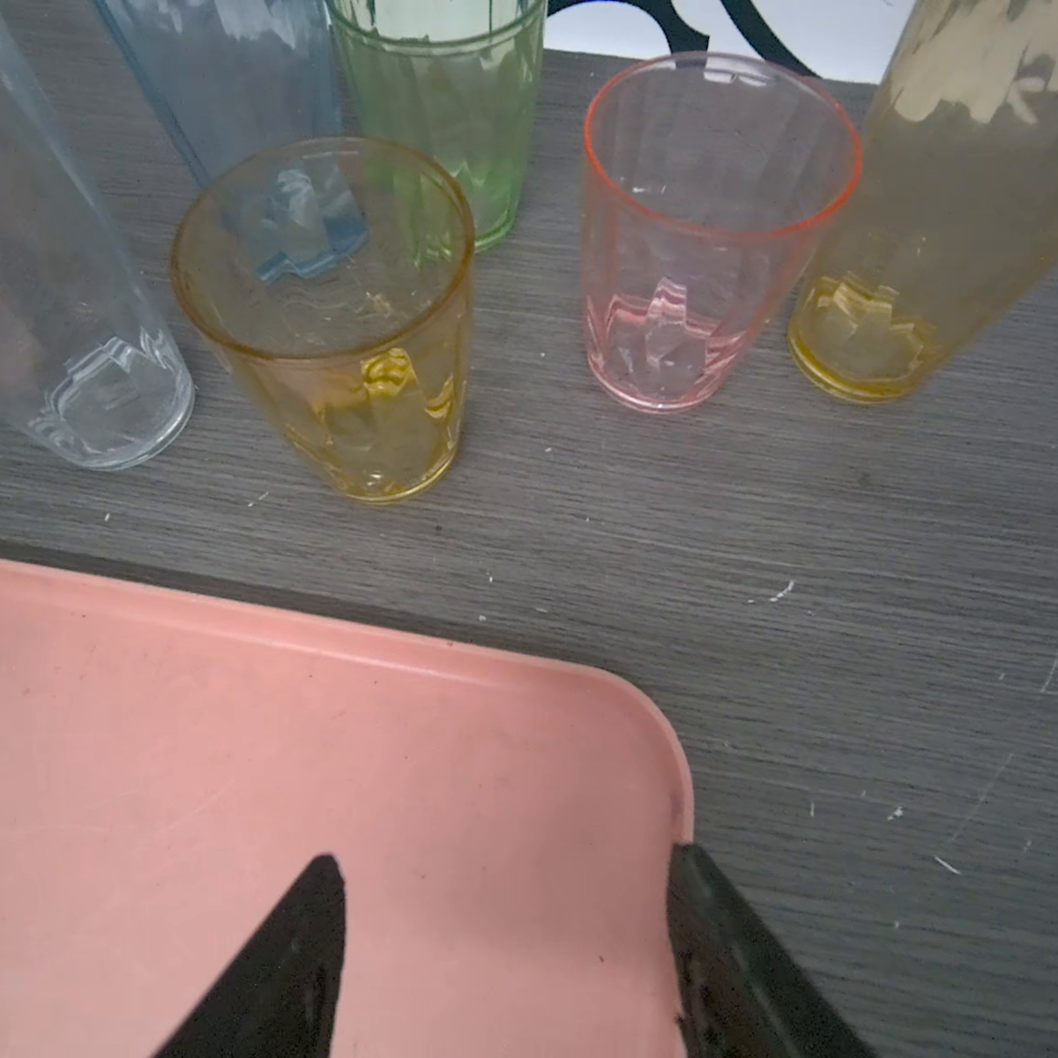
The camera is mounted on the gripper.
The short pink tumbler measures 72 mm across.
From the viewpoint of this photo, the salmon-pink tray is 192 mm away.
From the look of it, the short pink tumbler is 168 mm from the camera.
